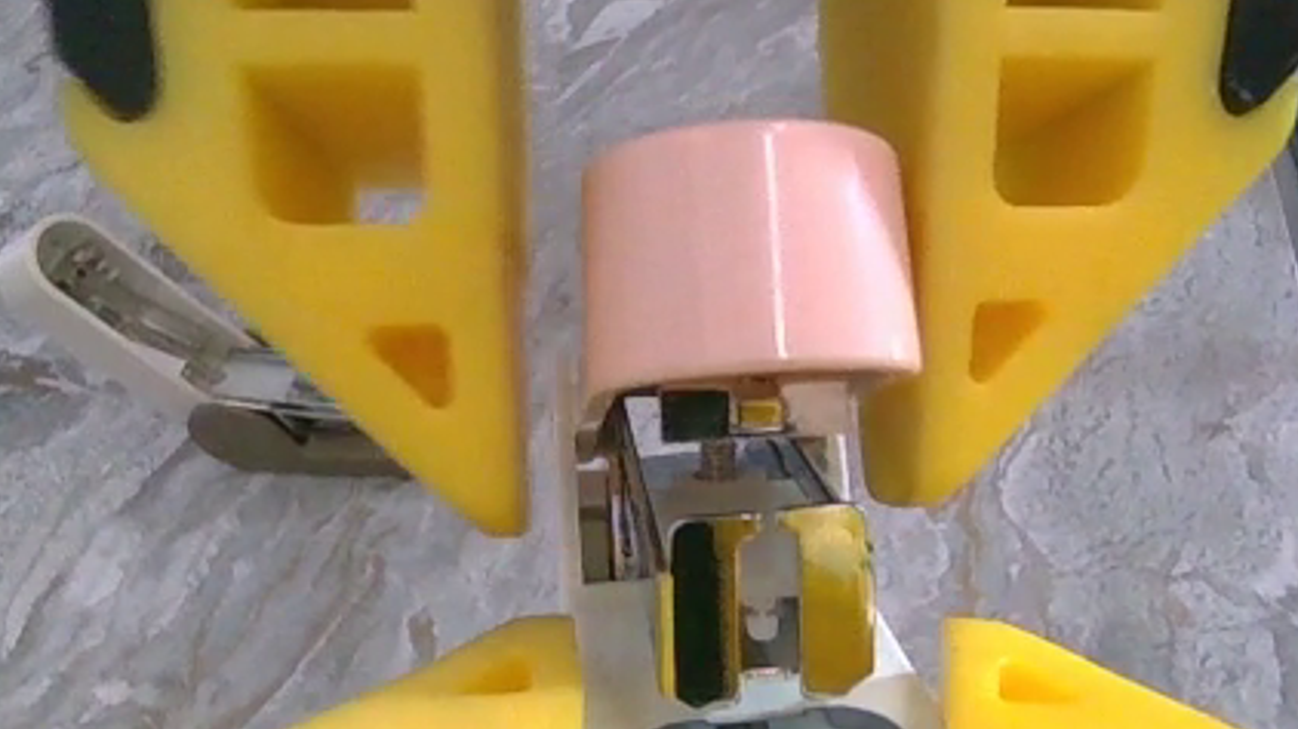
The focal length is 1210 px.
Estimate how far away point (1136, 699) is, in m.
0.07
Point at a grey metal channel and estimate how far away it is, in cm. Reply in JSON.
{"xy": [745, 561], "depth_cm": 7.5}
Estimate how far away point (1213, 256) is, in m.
0.31
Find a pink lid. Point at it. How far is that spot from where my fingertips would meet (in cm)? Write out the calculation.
Where the fingertips would meet: pixel (760, 705), depth ≈ 9.3 cm
Pink lid: pixel (752, 253), depth ≈ 7.2 cm
Forward = object depth − fingertip depth = 7.2 − 9.3 = -2.1 cm
Right of the fingertips ≈ -0.1 cm
Down from the fingertips ≈ -3.5 cm
Distance = √(forward² + right² + down²) = √((-2.1)² + (-0.1)² + (-3.5)²) = 4.1 cm
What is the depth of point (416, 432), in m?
0.08
